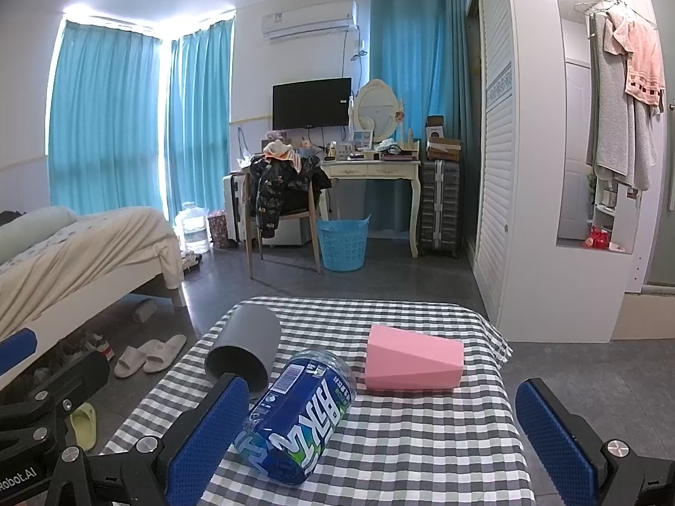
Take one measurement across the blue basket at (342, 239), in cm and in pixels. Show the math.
Physical span ≈ 30.3 cm
Edge pixels: (319, 246), (365, 243)
Apparent span = √((365 - 319)² + (246 - 243)²) = 46 px
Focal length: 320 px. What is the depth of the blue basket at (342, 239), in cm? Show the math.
Depth = focal length · physical span / apparent span = 320 · 30.3 / 46 = 210.8 cm
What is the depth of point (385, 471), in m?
0.233
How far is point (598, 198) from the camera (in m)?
1.065
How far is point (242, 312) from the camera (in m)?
0.350
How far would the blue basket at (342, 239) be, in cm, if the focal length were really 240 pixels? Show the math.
Depth = focal length · physical span / apparent span = 240 · 30.3 / 46 = 158.1 cm
